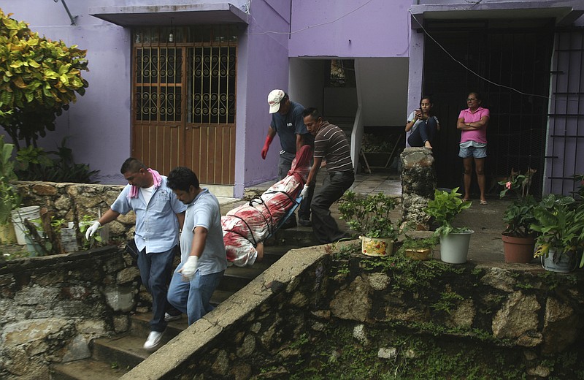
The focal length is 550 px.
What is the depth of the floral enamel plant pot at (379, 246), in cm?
494.1
